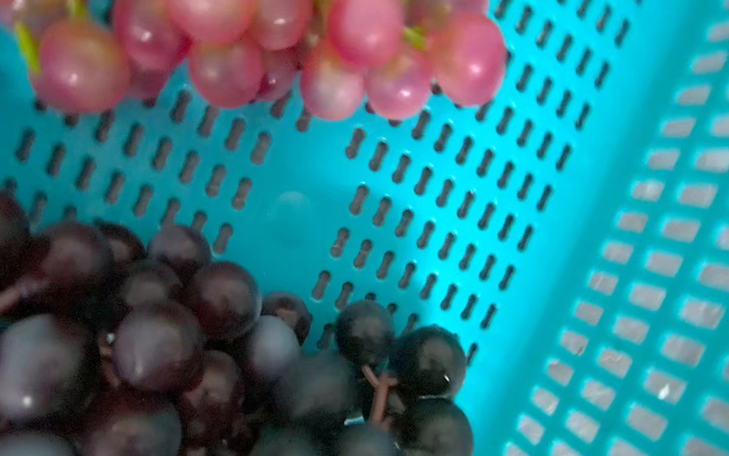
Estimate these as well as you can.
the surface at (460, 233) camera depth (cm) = 14.6
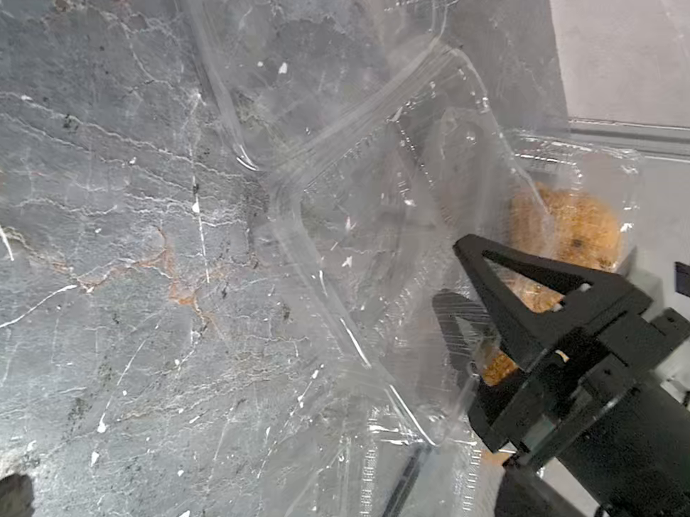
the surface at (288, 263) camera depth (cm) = 26.6
